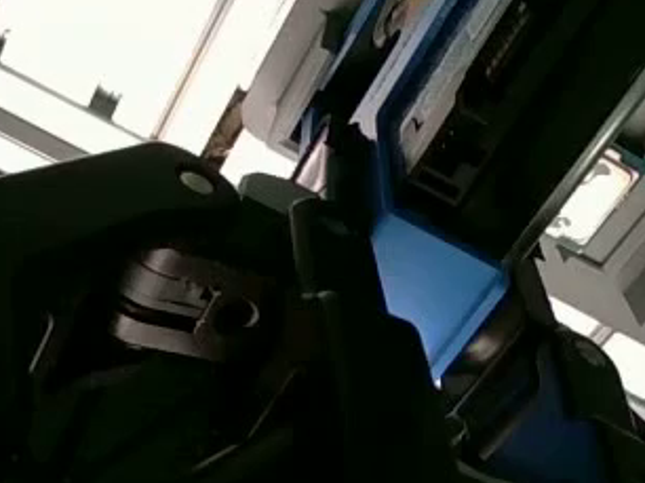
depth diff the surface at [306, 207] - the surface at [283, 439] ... 3.5 centimetres
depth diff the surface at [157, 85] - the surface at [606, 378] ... 16.1 centimetres
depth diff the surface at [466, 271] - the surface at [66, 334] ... 2.7 centimetres
